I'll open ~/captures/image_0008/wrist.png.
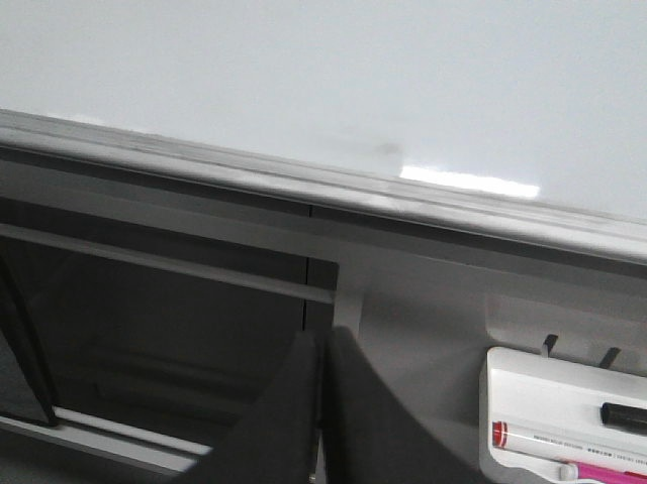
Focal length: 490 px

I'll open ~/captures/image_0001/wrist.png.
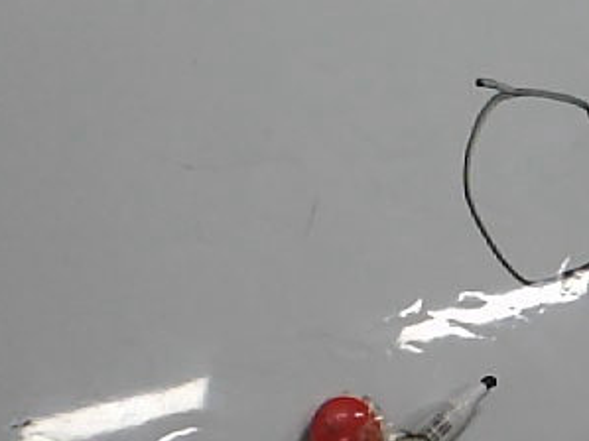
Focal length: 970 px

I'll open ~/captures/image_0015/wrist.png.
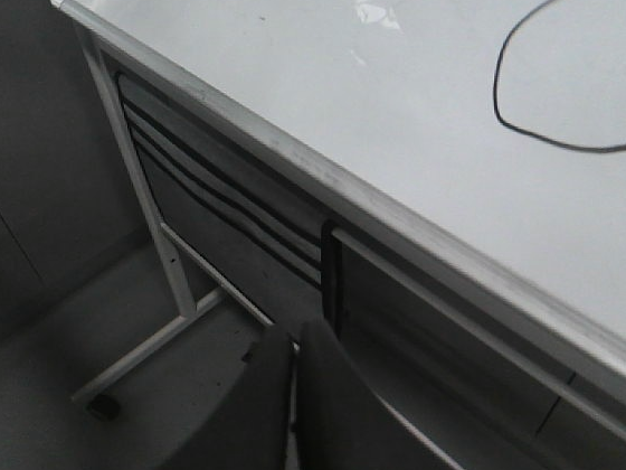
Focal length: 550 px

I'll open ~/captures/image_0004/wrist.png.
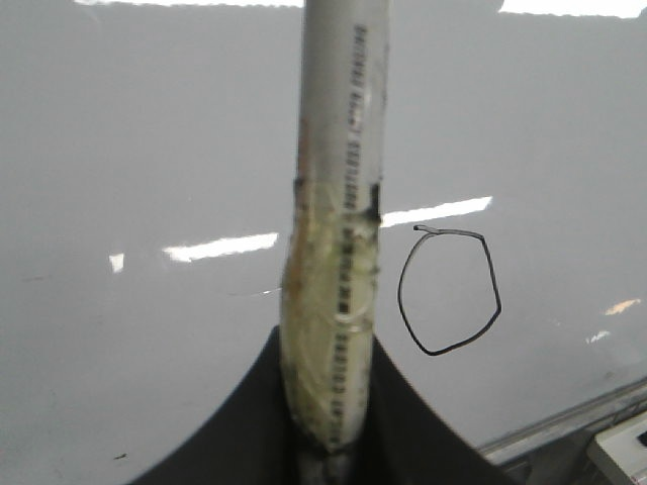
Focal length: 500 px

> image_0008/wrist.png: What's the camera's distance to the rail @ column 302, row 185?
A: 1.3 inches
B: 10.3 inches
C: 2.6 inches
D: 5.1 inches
B
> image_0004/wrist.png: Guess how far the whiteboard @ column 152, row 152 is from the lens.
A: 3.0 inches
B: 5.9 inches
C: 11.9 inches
C
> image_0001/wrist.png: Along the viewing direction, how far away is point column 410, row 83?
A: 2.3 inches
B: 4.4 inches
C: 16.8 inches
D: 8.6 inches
C
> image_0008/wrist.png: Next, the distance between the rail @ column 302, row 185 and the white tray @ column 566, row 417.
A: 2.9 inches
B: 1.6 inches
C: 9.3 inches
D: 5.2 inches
C
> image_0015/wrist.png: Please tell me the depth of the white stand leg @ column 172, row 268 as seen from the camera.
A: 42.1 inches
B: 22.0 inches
A
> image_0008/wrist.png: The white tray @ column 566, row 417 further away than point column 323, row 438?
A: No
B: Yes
B
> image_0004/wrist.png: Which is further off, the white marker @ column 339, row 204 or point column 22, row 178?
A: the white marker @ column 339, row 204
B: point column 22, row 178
B
